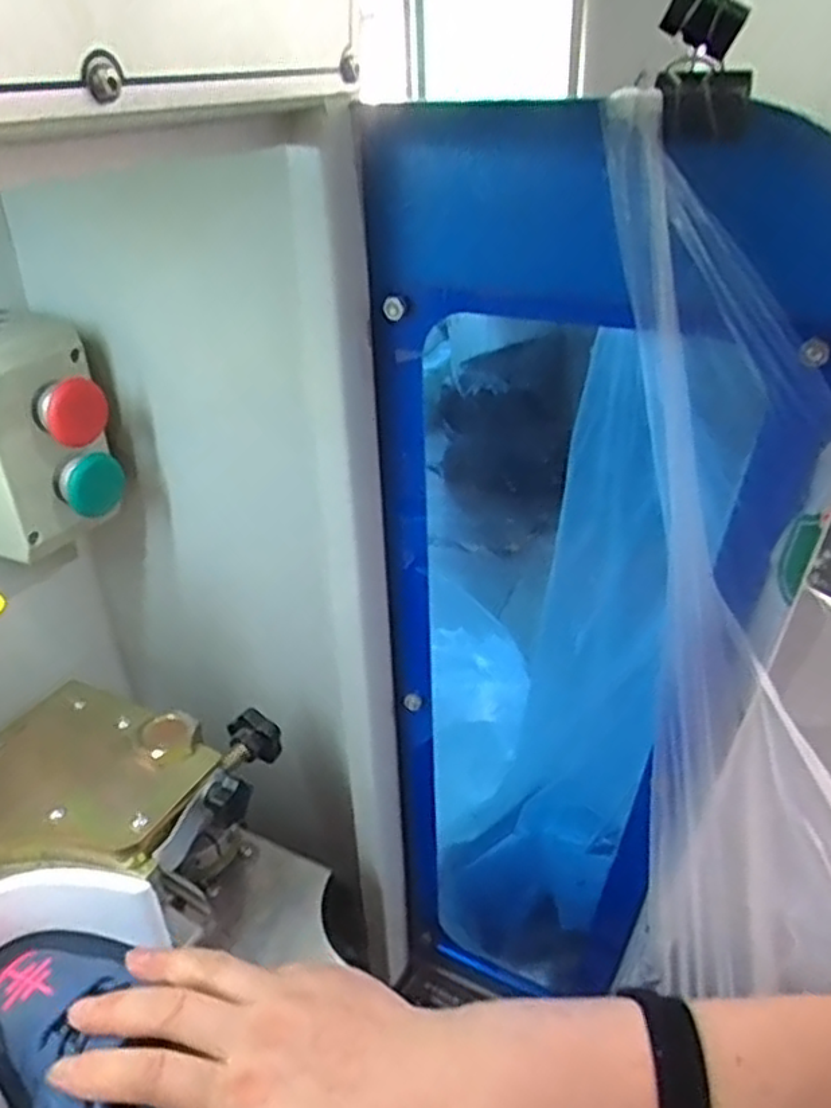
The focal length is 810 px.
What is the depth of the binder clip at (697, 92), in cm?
28.2
